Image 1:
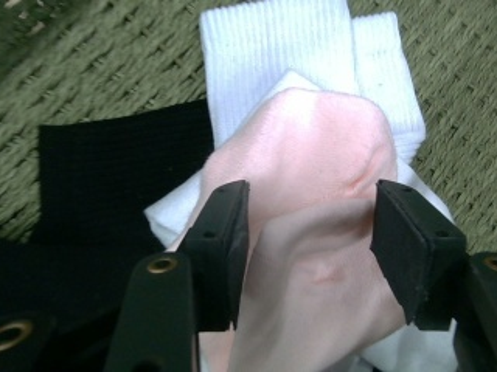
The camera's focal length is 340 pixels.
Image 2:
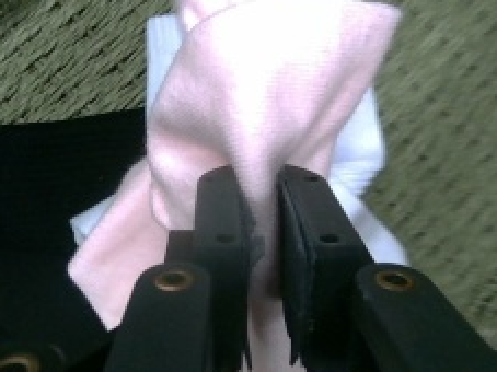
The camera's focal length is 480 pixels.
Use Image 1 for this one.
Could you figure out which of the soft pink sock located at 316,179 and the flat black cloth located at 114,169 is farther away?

the flat black cloth

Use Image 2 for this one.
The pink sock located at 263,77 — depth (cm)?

10.2 centimeters

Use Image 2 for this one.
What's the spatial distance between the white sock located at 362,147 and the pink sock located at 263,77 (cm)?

12.2 centimeters

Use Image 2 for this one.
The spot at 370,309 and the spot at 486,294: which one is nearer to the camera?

the spot at 370,309

